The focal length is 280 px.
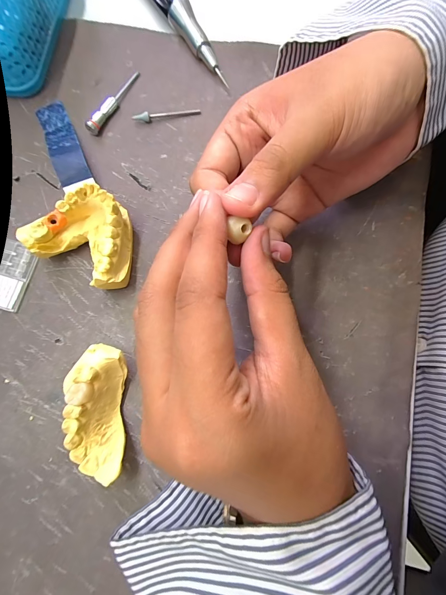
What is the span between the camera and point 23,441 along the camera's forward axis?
0.17 m

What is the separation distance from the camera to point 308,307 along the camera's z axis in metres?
0.18

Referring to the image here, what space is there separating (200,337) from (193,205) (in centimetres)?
5.6

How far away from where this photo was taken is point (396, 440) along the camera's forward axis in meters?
0.17

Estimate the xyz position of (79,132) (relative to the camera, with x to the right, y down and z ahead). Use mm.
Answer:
(-103, -119, 203)

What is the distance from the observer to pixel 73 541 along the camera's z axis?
0.16 metres

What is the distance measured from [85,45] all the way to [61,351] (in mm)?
232

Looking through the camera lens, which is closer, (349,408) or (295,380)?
(295,380)

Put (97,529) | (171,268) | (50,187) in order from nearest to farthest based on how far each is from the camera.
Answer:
1. (171,268)
2. (97,529)
3. (50,187)

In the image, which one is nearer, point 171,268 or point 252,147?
point 171,268

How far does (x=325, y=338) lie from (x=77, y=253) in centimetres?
17.3

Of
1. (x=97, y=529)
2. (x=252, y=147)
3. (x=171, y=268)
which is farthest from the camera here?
(x=97, y=529)

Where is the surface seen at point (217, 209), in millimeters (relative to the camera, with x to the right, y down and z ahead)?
(-2, -32, 101)

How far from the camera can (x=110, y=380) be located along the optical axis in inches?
6.40

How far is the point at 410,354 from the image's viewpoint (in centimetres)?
18.0

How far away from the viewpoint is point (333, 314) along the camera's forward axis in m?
0.18

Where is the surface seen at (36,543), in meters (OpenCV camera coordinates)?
(-0.106, 0.139, 0.159)

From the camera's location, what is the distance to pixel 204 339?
82 millimetres

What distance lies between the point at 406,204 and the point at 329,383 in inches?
5.38

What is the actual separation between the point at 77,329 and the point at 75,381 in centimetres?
4.1

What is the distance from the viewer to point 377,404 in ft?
0.57

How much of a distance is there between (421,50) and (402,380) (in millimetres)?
169
